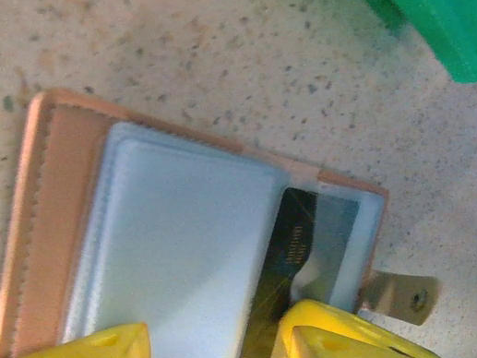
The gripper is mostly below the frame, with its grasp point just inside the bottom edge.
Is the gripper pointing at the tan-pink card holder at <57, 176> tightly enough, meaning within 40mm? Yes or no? no
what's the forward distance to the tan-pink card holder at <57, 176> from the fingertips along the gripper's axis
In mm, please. ~9mm
